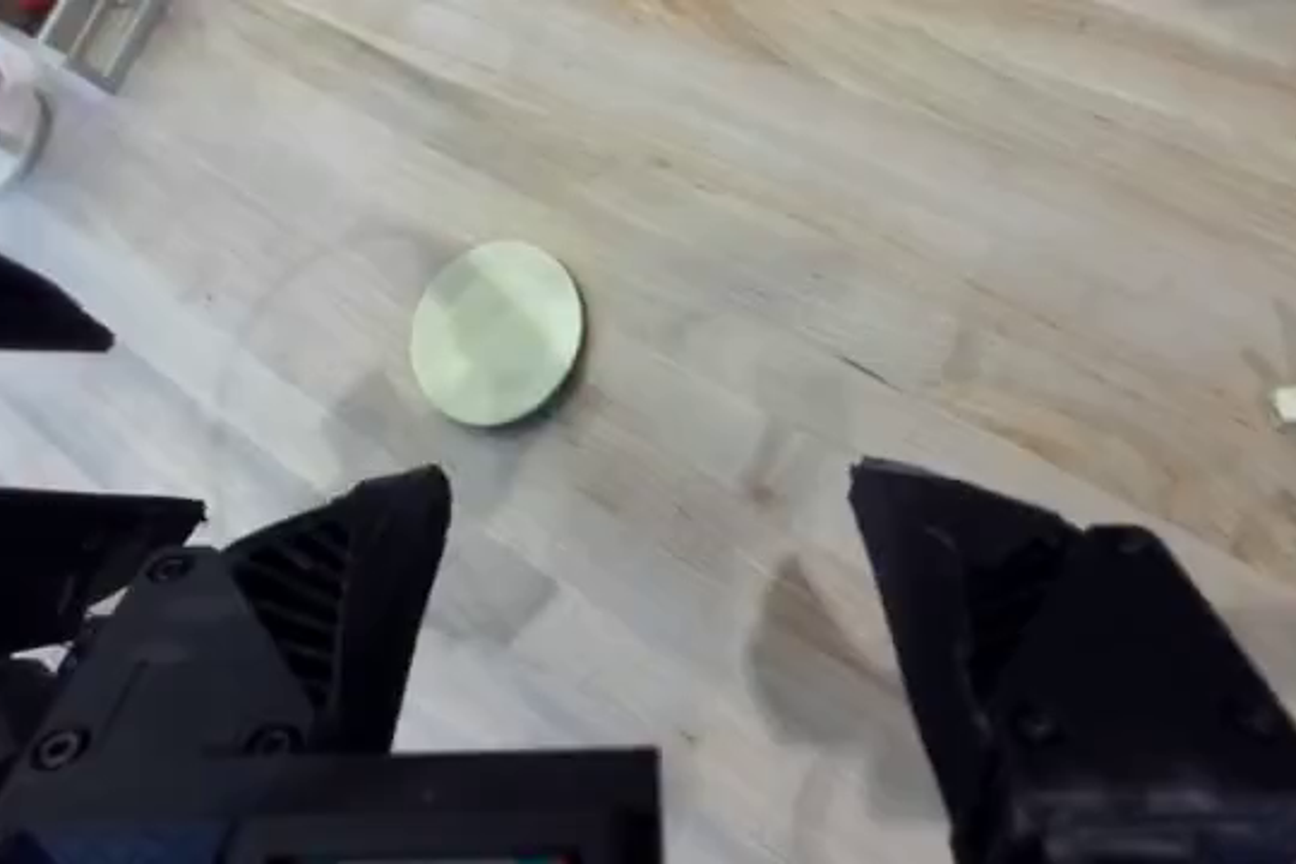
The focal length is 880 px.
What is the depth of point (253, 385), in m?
0.592
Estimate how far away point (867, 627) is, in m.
0.434
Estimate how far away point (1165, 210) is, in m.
0.429
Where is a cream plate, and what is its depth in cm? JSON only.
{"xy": [495, 332], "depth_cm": 53.4}
